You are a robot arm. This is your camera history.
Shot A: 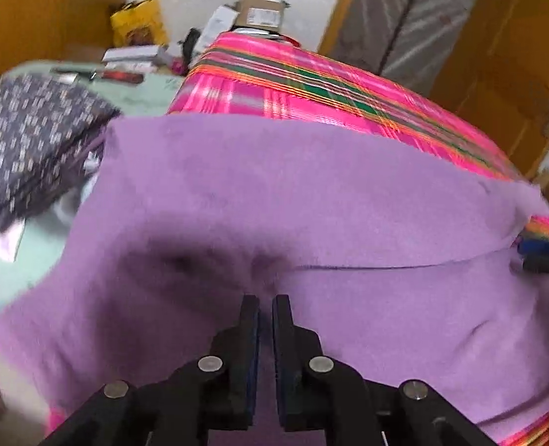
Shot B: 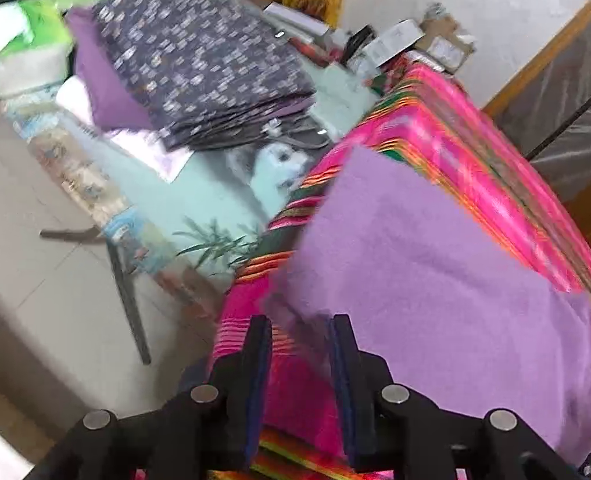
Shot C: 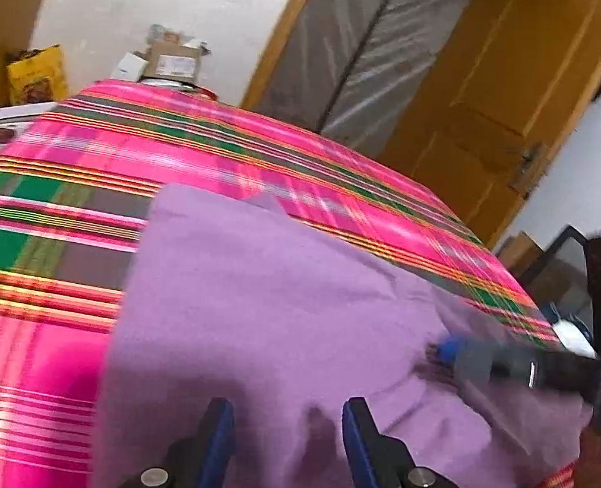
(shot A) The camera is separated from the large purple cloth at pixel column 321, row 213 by 182 mm.
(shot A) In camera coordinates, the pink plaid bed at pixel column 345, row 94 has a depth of 425 mm.
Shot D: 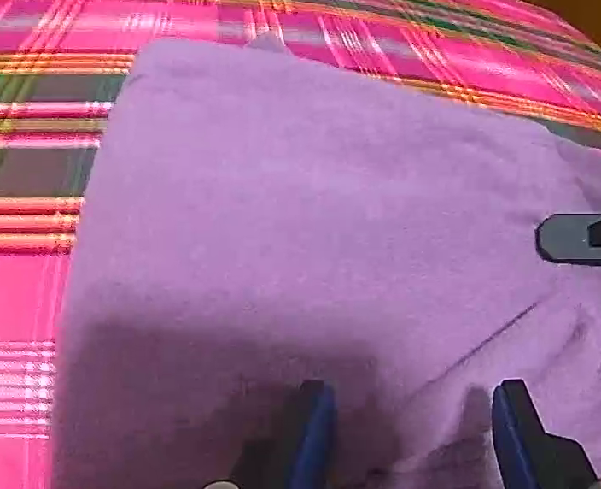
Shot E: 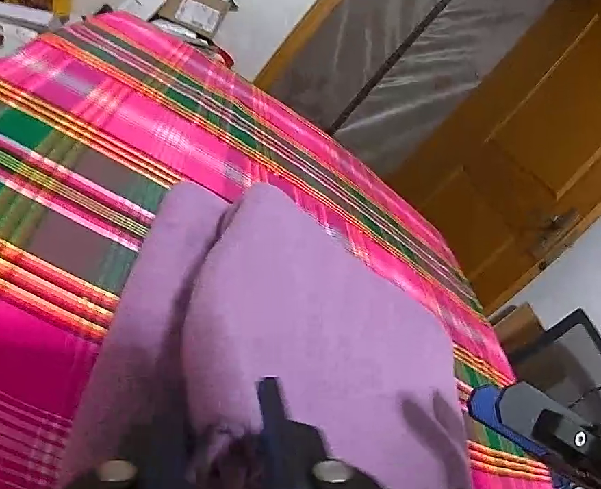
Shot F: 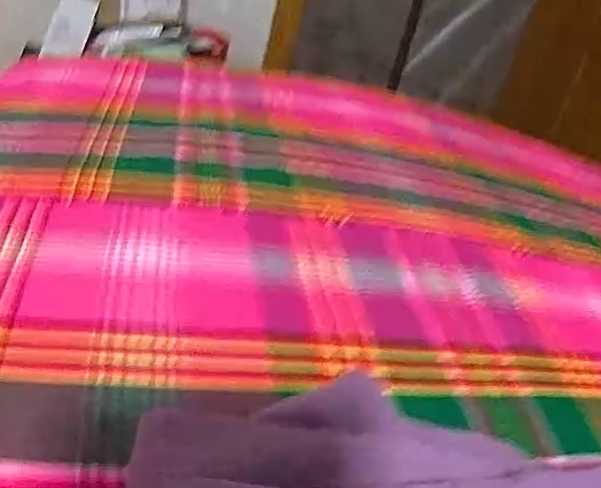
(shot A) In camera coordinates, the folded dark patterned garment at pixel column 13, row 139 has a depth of 244 mm.
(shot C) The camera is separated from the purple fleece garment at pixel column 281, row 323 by 180 mm.
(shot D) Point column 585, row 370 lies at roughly 148 mm from the camera.
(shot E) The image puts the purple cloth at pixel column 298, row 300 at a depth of 191 mm.
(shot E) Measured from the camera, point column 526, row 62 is 1544 mm away.
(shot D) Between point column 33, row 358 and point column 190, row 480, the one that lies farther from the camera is point column 33, row 358.
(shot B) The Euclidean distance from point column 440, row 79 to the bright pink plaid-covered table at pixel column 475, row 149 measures 226 mm.
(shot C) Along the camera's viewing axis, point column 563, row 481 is 194 mm out.
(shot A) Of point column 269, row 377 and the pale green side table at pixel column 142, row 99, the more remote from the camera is the pale green side table at pixel column 142, row 99.
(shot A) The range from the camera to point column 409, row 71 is 1596 mm.
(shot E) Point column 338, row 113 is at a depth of 1850 mm.
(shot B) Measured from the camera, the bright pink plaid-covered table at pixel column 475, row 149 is 453 mm away.
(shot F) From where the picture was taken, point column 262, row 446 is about 139 mm away.
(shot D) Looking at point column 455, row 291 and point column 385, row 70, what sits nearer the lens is point column 455, row 291.
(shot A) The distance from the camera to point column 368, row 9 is 1327 mm.
